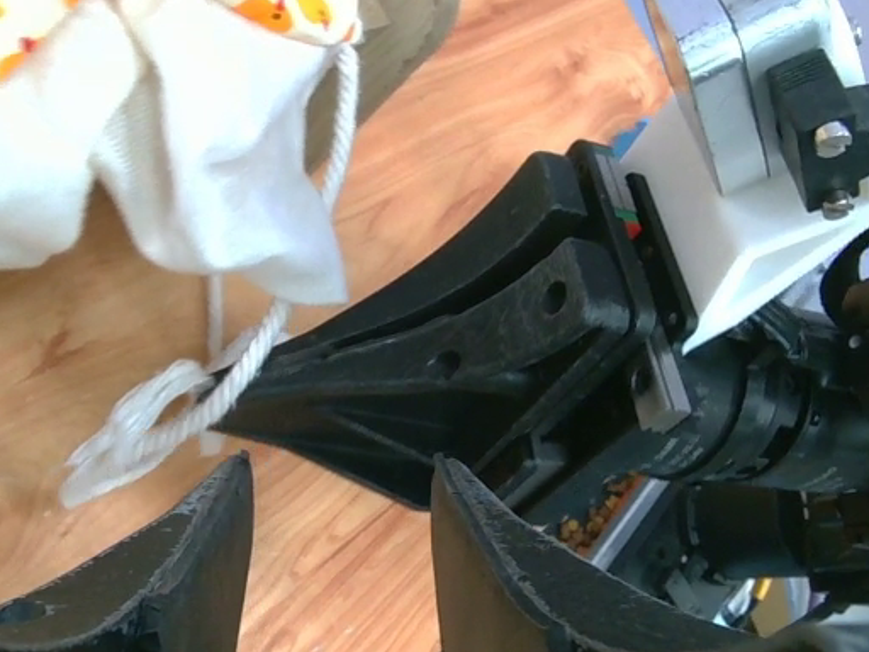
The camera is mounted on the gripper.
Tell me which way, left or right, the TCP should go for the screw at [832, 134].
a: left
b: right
b
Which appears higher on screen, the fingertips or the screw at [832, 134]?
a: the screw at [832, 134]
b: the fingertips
a
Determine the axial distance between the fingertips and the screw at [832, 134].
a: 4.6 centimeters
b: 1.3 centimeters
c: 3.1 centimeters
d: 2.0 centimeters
c
